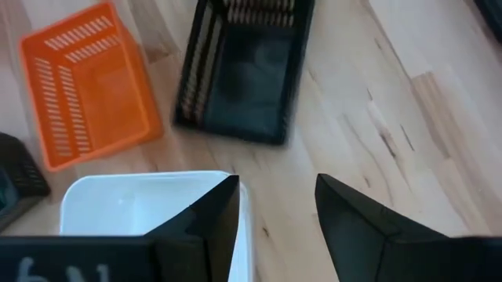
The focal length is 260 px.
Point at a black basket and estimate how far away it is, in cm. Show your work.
Location: (245, 55)
Edge pixels: (187, 51), (300, 74)
Apparent size = √((300 - 187)² + (74 - 51)²) = 115 px
True size ≈ 12.6 cm
Depth = focal length × true size / apparent size = 260 × 12.6 / 115 = 28.5 cm
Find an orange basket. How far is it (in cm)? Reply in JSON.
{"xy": [88, 79], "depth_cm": 31.9}
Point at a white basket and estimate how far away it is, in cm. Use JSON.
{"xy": [115, 204], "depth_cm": 27.3}
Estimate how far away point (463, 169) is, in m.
0.255
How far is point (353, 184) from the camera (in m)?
0.266
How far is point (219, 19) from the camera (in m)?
0.301
